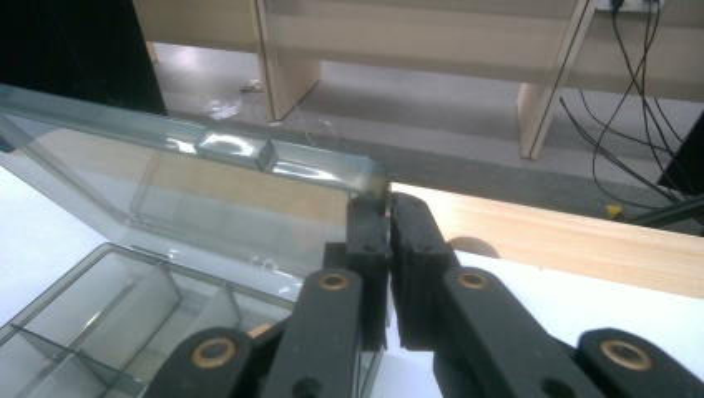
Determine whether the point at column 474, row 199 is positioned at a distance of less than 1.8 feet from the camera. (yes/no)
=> Yes.
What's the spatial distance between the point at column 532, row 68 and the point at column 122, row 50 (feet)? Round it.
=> 5 feet.
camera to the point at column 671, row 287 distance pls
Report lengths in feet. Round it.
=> 1 foot.
